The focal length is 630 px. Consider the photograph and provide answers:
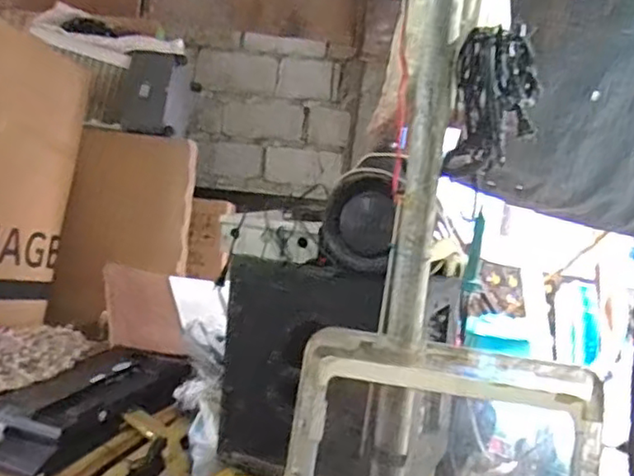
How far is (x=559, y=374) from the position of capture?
82.9cm

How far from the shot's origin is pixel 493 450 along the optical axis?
5.117 feet

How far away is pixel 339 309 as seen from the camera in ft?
3.824

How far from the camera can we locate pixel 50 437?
127.9cm

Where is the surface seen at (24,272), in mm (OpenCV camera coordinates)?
(-1066, 126, 2309)

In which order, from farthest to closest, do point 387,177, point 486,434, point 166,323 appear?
point 166,323, point 486,434, point 387,177

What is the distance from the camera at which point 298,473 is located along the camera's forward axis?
845mm

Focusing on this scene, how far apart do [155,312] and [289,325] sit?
0.730m

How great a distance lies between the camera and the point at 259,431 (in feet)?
3.998

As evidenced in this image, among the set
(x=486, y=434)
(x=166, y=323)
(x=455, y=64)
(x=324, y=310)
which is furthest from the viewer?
(x=166, y=323)

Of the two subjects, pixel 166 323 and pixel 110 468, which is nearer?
pixel 110 468

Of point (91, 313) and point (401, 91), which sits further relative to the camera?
point (91, 313)

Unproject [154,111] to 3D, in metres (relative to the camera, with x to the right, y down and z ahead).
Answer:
(-0.681, -0.530, 2.655)

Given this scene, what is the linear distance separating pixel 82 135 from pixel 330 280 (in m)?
1.692

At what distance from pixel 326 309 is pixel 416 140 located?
0.423m

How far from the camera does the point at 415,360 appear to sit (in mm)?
855

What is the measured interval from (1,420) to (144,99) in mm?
1660

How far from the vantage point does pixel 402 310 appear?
88.4 centimetres

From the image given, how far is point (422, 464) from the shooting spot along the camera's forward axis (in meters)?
1.232

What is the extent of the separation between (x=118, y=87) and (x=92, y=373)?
1553 mm

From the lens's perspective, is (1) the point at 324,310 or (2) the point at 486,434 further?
(2) the point at 486,434

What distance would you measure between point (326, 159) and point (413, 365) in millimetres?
2190

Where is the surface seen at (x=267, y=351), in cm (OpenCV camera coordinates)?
(-9.5, 21.7, 121.1)
